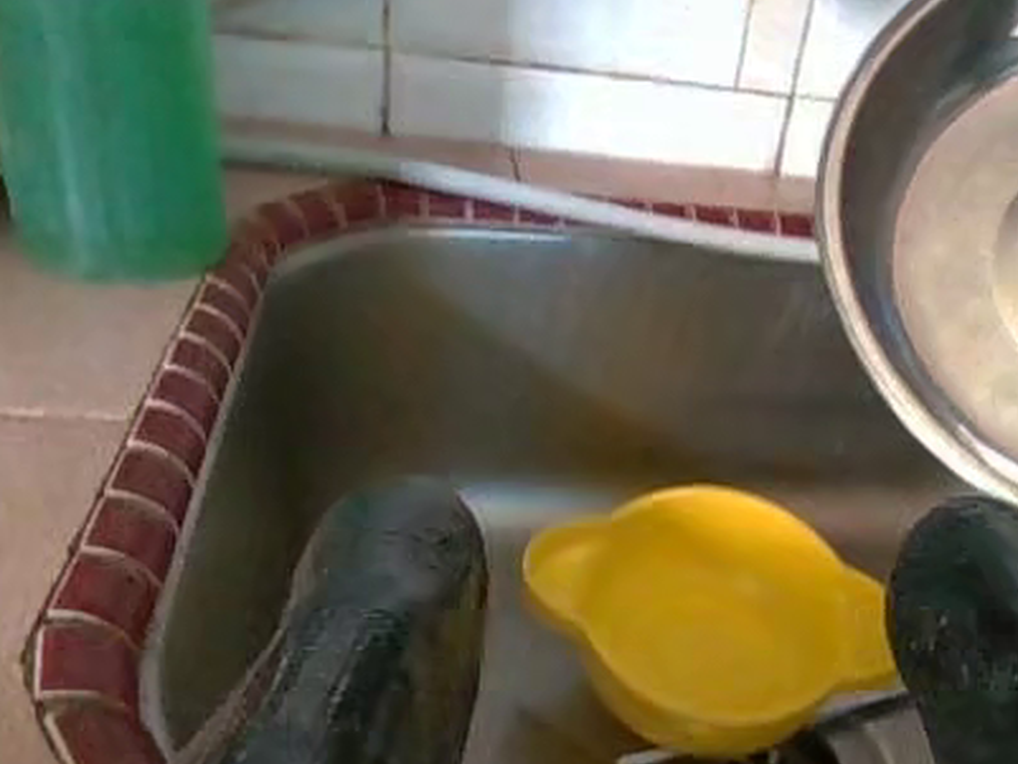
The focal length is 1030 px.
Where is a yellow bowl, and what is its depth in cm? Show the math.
Pixel: (717, 620)
Edge pixels: (587, 662), (854, 570)
Span in pixels = √((854 − 587)² + (662 − 570)²) = 282 px
Physical span ≈ 10.9 cm
Depth = focal length × physical span ÷ span in pixels = 1030 × 10.9 ÷ 282 = 39.8 cm
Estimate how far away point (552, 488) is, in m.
0.478
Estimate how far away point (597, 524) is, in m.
0.401
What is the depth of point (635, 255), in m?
0.429
